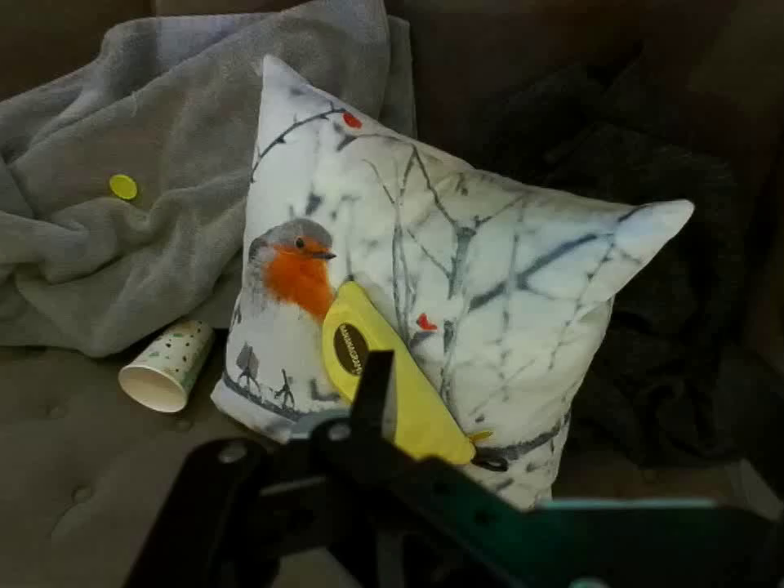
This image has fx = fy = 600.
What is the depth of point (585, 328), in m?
0.55
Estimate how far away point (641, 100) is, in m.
0.74
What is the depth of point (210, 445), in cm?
10.9
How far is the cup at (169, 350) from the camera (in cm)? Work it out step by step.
True span ≈ 12.0 cm
Edges: (144, 405), (184, 320)
Span in pixels = √((184 - 144)² + (405 - 320)²) = 94 px
Distance = focal length × true span / span in pixels = 600 × 12.0 / 94 = 76.6 cm
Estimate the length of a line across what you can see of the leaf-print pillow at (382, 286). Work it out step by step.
True span ≈ 37.7 cm
Edges: (245, 238), (591, 359)
Span in pixels = √((591 - 245)² + (359 - 238)²) = 367 px
